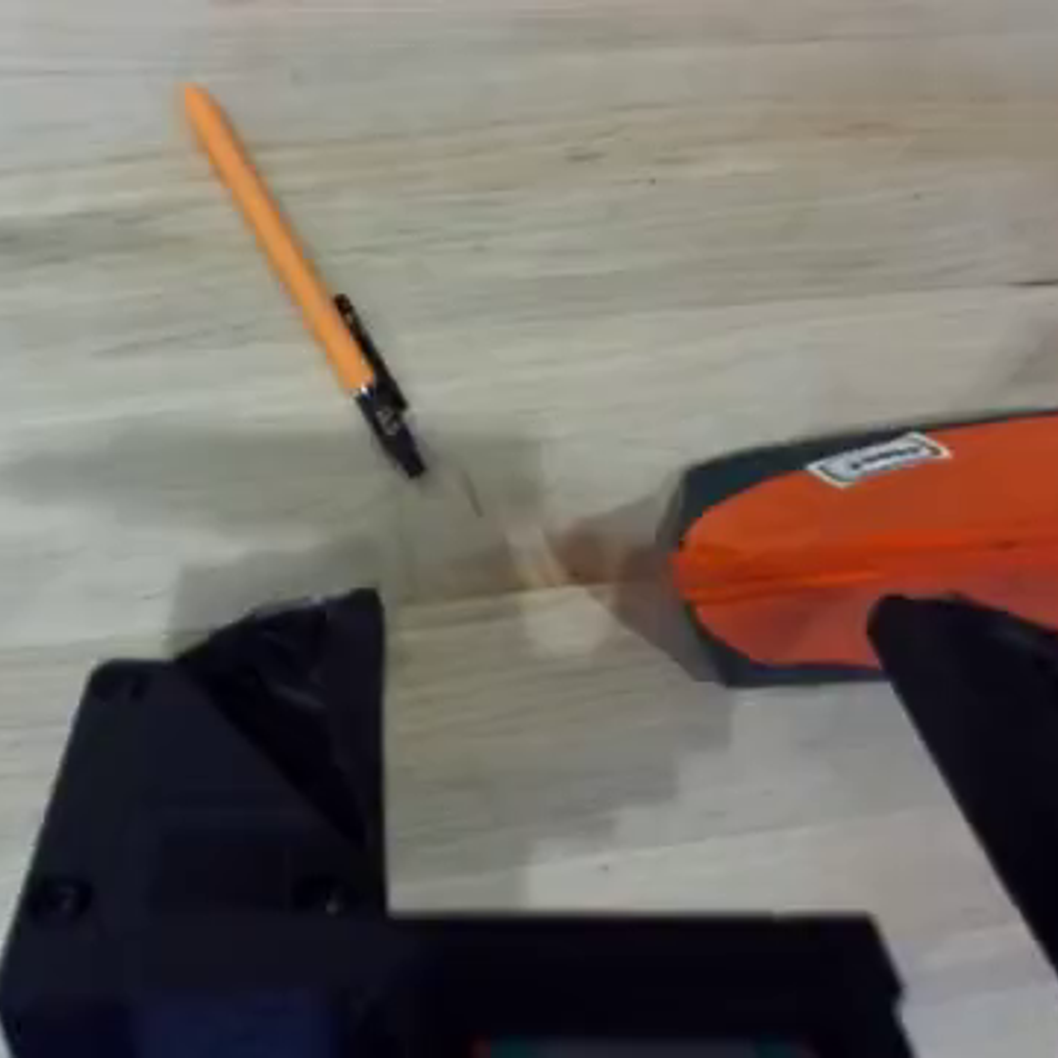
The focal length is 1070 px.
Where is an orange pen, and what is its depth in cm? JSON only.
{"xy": [333, 324], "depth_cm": 34.6}
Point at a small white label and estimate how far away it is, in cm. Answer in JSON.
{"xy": [909, 451], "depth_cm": 33.1}
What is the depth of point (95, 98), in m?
0.347
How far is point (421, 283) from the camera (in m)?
0.358
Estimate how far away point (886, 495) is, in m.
0.310
